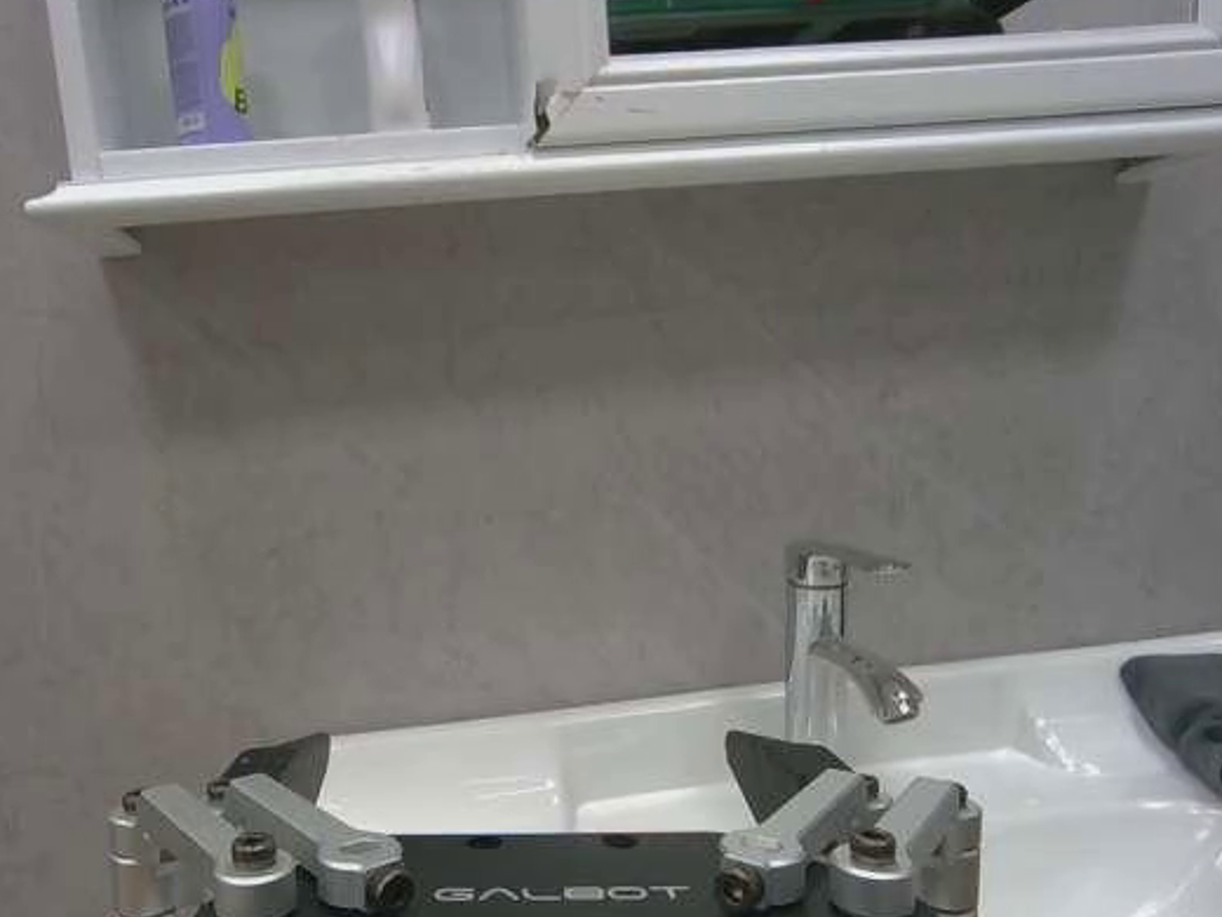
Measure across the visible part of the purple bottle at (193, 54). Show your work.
Physical size ≈ 4.0 cm
Opposite edges: (170, 57), (238, 49)
Apparent size = √((238 - 170)² + (57 - 49)²) = 68 px
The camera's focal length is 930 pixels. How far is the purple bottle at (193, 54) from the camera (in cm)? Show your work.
Depth = focal length × physical size / apparent size = 930 × 4.0 / 68 = 54.7 cm
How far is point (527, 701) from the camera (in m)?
0.71
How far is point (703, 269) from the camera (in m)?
0.68
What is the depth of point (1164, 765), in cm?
66.5
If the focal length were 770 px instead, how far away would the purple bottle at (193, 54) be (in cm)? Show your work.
Depth = focal length × physical size / apparent size = 770 × 4.0 / 68 = 45.3 cm
